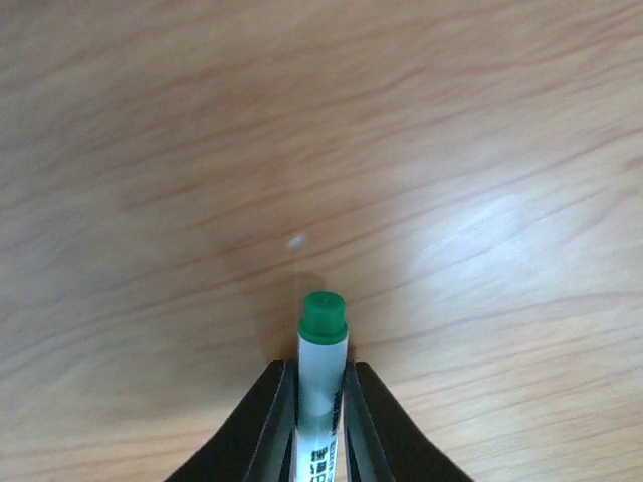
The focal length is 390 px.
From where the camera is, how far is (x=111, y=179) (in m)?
0.077

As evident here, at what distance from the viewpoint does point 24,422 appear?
9.8 cm

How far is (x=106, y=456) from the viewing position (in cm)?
10.3

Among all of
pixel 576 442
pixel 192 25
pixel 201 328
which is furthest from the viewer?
pixel 576 442

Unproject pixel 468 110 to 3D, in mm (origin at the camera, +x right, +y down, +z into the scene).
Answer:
(30, -26, 77)

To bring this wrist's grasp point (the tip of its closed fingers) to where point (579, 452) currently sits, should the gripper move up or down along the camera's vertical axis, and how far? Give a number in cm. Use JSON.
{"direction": "down", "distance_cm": 2.7}

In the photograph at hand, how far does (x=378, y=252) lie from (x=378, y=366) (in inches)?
1.21

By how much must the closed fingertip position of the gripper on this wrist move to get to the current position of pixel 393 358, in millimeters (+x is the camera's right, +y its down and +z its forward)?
(18, -6, 2)

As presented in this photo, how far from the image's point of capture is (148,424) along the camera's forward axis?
0.100 metres

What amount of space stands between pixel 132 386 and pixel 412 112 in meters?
0.090

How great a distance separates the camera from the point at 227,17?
6.9cm

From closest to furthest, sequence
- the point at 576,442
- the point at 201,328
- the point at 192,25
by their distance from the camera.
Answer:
the point at 192,25 < the point at 201,328 < the point at 576,442

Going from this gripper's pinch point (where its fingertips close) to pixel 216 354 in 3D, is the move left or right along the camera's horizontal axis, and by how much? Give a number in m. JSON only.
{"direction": "left", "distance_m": 0.025}

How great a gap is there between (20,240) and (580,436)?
0.494ft

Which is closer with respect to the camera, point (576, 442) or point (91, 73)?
point (91, 73)

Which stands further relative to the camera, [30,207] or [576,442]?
[576,442]

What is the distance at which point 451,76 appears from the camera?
7.4 centimetres

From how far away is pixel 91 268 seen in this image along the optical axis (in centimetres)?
8.4

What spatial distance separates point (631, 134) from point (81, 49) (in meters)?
0.108

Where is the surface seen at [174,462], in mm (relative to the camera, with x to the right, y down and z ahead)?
(-39, 59, 105)

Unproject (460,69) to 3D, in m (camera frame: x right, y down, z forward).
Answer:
(0.027, -0.033, 0.074)

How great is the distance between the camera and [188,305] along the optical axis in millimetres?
89

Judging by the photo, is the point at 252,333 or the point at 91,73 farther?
the point at 252,333

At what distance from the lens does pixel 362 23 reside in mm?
70

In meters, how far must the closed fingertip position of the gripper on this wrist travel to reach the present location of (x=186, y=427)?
0.038

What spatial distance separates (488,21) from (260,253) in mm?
63

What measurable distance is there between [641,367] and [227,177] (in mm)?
116
